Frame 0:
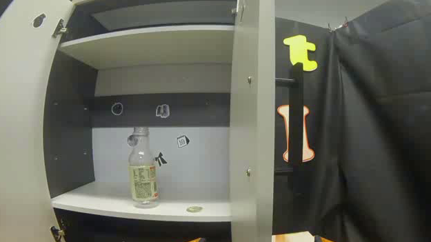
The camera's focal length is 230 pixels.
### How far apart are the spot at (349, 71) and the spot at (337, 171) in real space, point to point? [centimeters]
62.9

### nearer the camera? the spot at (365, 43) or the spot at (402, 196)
spot at (402, 196)

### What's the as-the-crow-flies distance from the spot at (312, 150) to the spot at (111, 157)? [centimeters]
89.2

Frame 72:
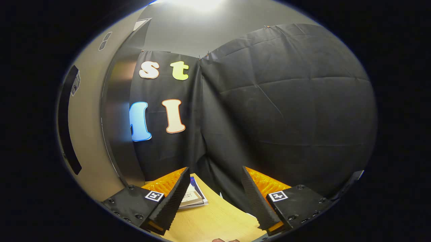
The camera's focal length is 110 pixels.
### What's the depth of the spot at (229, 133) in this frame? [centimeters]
78.4

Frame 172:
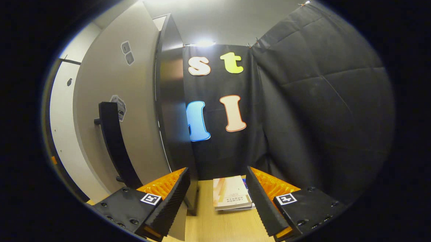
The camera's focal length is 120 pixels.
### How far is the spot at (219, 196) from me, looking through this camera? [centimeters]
47.1

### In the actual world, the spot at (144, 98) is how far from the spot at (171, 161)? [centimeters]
22.7

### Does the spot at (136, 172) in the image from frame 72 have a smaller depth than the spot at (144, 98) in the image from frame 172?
No.

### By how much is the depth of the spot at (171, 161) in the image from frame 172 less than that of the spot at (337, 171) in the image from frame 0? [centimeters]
61.9

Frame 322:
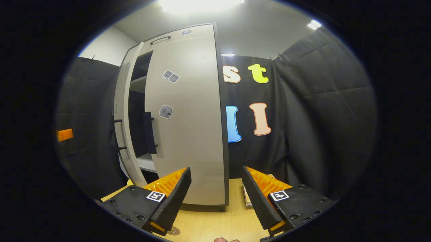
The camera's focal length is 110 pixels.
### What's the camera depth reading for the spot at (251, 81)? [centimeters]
91.2

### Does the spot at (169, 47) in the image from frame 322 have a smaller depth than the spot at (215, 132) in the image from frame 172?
Yes.

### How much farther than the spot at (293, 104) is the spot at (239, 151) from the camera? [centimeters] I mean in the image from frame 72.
29.3

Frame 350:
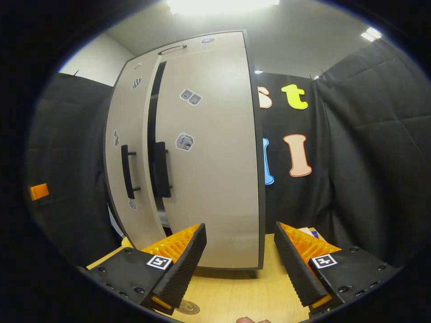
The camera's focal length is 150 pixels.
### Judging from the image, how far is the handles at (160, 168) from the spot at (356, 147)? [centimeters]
97.9

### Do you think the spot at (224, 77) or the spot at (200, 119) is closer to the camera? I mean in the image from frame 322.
spot at (200, 119)

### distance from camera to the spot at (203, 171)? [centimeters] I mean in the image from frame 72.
95.0

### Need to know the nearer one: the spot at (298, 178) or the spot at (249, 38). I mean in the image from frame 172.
spot at (298, 178)

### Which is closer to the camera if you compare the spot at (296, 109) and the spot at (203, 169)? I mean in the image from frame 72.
spot at (296, 109)

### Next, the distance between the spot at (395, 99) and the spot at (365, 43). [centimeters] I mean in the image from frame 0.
41.4

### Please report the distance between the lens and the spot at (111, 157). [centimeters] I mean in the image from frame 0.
69.8

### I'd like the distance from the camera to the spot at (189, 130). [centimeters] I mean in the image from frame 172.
77.7

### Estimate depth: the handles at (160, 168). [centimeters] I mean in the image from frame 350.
30.5

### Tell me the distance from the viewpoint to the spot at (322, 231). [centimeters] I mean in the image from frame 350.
73.4

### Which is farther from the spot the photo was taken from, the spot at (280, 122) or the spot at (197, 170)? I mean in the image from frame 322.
spot at (280, 122)

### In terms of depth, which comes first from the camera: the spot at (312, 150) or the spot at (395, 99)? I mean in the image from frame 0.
spot at (395, 99)

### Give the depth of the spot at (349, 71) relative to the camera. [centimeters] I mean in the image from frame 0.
101.2

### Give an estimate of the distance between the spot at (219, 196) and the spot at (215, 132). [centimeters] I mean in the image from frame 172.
52.2

